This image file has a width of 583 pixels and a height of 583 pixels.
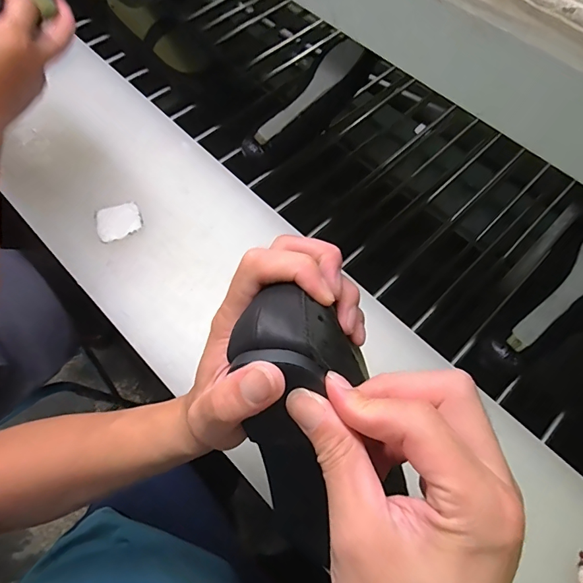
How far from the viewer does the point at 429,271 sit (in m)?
0.586

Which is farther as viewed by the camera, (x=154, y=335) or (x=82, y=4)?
(x=82, y=4)

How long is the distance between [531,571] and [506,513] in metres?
0.335

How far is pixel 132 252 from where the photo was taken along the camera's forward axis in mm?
512

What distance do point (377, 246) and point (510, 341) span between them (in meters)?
0.212

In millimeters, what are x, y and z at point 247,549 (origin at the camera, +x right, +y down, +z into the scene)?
(-49, 291, 470)

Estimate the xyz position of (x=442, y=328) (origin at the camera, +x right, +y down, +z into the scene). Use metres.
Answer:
(0.197, 0.048, 0.547)

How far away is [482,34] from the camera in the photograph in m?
0.675

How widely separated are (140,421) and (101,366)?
96.1 centimetres

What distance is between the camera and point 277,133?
24.97 inches

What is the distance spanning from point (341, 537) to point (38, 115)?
28.63 inches

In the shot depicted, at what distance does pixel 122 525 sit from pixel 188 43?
0.698 metres

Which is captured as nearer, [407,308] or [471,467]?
[471,467]

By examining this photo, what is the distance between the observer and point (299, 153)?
667mm

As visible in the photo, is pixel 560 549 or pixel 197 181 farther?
pixel 197 181

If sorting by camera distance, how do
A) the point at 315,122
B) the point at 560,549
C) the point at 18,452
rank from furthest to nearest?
1. the point at 315,122
2. the point at 560,549
3. the point at 18,452

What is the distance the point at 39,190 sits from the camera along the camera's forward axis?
566 millimetres

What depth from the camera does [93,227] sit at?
52.2 centimetres

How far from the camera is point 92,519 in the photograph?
509 mm

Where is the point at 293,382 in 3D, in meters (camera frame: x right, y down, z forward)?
(0.001, 0.045, 0.209)

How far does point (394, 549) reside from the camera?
0.168 metres

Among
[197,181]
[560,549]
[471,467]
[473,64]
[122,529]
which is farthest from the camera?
[473,64]

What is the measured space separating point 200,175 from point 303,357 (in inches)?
17.04
